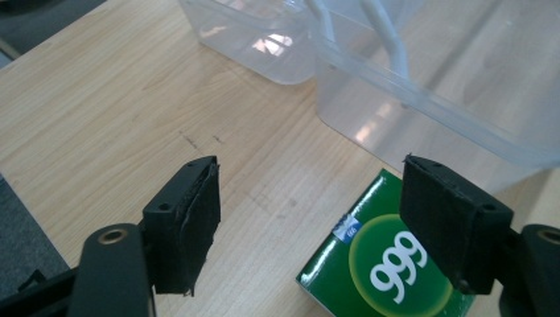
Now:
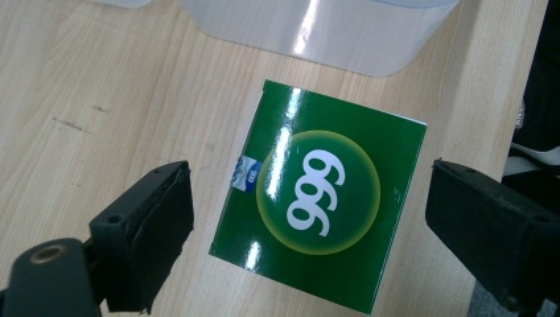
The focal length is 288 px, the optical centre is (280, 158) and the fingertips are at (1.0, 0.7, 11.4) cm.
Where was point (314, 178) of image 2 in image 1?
[401, 252]
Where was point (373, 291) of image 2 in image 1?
out of view
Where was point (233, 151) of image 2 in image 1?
[310, 213]
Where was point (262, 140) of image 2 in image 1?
[367, 208]
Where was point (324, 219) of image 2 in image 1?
[400, 289]
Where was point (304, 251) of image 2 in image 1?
[377, 309]
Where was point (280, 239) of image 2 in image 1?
[360, 291]
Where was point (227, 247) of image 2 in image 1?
[312, 279]
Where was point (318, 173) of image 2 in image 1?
[405, 250]
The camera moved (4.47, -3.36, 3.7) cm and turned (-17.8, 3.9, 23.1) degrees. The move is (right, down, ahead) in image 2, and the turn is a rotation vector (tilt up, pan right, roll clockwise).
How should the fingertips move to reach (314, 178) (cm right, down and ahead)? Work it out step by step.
Match in image 1: (401, 252)
Lens distortion: small
Without the rotation = (401, 252) rotated by (17.8, -3.9, -23.1) degrees = (384, 113)
Parallax in x = 384 - 314 = 70 px
Pixels from centre = 384 - 280 = 104 px
Depth = (focal length × move right - pixels from centre × move ahead) / parallax = (288 × 4.47 - 104 × 3.7) / 70 = (1287.36 - 384.8) / 70 = 902.56 / 70 = 12.9 cm
Right of the camera = (x - centre x) × depth / focal length = (314 - 280) × 12.9 / 288 = 1.5 cm
Down from the camera = (y - centre y) × depth / focal length = (178 - 158) × 12.9 / 288 = 0.9 cm
Offset = (right, down, depth) - fingertips = (1.5, 0.9, 12.9) - (1.0, 0.7, 11.4) = (0.5, 0.2, 1.5) cm
Is that point where the fingertips would close? maybe
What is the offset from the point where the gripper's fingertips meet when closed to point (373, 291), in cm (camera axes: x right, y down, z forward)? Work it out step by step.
Match in image 1: out of view, so can't triangulate
Depth ≈ 12.2 cm
Right of the camera = (x - centre x) × depth / focal length = (373 - 280) × 12.2 / 288 = 3.9 cm
Down from the camera = (y - centre y) × depth / focal length = (291 - 158) × 12.2 / 288 = 5.6 cm
Offset = (right, down, depth) - fingertips = (3.9, 5.6, 12.2) - (1.0, 0.7, 11.4) = (2.9, 4.9, 0.8) cm
Is that point where the fingertips would close? no
